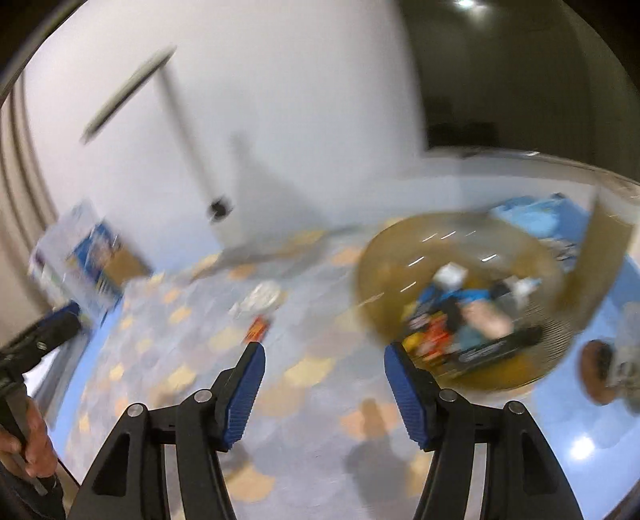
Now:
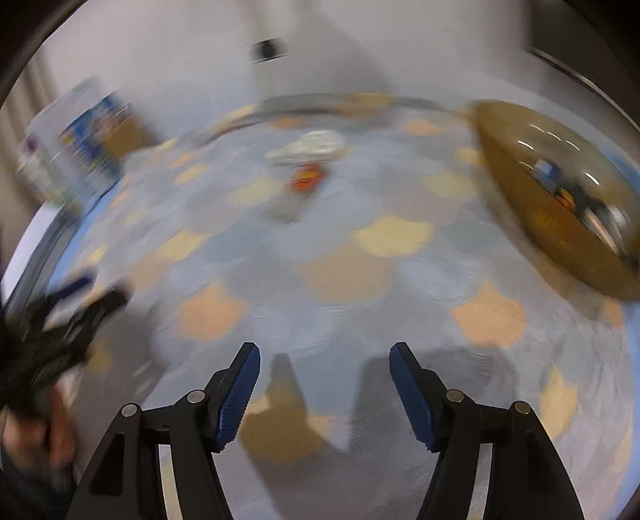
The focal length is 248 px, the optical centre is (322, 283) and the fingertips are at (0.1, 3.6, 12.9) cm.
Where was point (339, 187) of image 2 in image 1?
[277, 335]
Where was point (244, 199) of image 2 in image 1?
[217, 346]
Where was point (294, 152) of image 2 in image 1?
[248, 307]
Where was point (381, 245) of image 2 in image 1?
[300, 378]
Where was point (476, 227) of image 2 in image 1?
[369, 354]
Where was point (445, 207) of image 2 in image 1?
[348, 341]
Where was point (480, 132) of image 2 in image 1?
[359, 280]
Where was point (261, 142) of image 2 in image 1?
[225, 292]
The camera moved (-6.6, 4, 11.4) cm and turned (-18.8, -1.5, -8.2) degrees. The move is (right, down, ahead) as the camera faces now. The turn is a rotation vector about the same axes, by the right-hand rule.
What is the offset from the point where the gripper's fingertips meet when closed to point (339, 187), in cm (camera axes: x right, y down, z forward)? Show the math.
Match in image 1: (277, 335)
Lens distortion: too large to triangulate
Estimated depth ≈ 20.7 cm
Right of the camera ≈ 1.5 cm
Down from the camera ≈ -8.5 cm
From the fingertips = (right, down, depth) - fingertips = (1.5, -8.5, 20.7) - (0.1, 3.6, 12.9) = (1.4, -12.1, 7.8) cm
If I closed now, would that point be between the fingertips? no
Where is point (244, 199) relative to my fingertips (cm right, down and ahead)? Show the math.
Match in image 1: (217, 346)
Lens distortion: too large to triangulate
Estimated depth ≈ 22.1 cm
Right of the camera ≈ -7.6 cm
Down from the camera ≈ -8.1 cm
From the fingertips = (right, down, depth) - fingertips = (-7.6, -8.1, 22.1) - (0.1, 3.6, 12.9) = (-7.7, -11.7, 9.2) cm
If I closed now, would that point be between the fingertips? no
